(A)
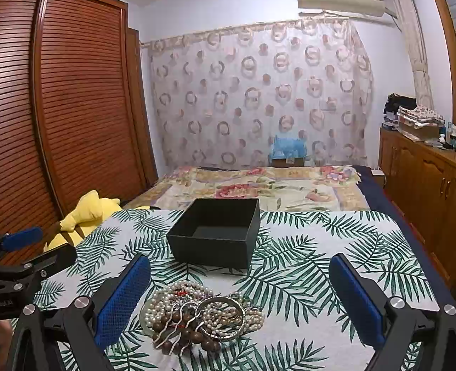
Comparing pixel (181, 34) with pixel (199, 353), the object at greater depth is pixel (181, 34).
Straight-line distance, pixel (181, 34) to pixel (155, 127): one hundred eleven centimetres.
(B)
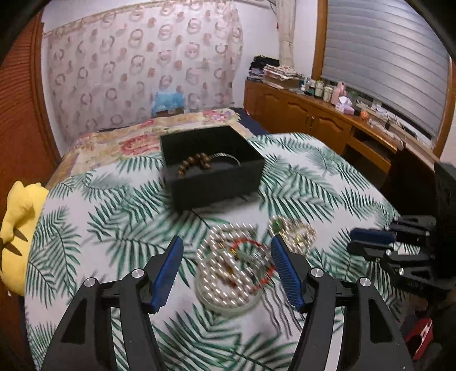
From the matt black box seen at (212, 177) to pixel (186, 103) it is one hundred ninety-nine centimetres.
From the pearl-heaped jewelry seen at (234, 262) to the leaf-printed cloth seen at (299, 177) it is twenty-one centimetres.
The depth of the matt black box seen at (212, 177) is twenty-one centimetres.
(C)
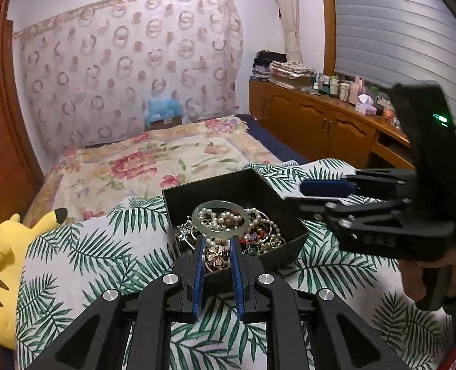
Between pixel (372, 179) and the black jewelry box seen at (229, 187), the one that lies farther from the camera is the black jewelry box seen at (229, 187).
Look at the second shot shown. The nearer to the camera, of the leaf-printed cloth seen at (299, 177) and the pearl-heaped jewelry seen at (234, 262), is the pearl-heaped jewelry.
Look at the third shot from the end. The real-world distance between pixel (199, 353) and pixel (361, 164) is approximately two hundred twenty-six centimetres.
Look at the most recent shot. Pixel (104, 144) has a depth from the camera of one hundred seventeen centimetres.
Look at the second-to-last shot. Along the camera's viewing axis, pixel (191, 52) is one hundred forty-four centimetres out.
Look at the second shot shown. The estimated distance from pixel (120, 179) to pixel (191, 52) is one hundred ninety-five centimetres.
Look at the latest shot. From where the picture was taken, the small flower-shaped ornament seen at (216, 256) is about twenty centimetres away.
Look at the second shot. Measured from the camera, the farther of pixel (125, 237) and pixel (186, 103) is pixel (186, 103).
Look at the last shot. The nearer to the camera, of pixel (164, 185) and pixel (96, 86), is pixel (164, 185).
